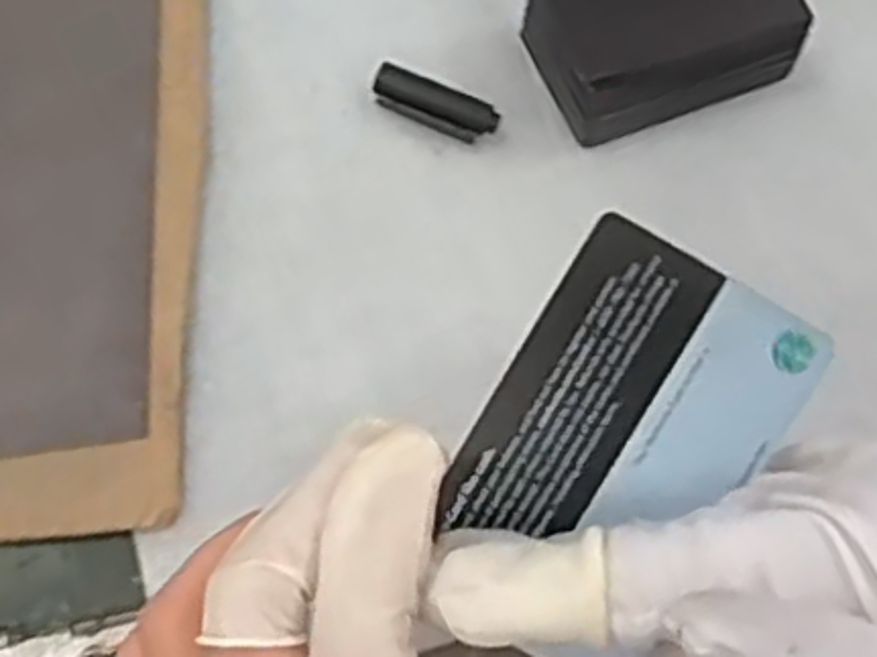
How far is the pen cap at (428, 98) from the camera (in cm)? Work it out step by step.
Endpoints: (372, 80), (497, 131)
Real size ≈ 4.7 cm
Apparent size = √((497 − 372)² + (131 − 80)²) = 135 px
Focal length ≈ 1150 px
Distance from the camera = focal length × real size / apparent size = 1150 × 4.7 / 135 = 40.0 cm
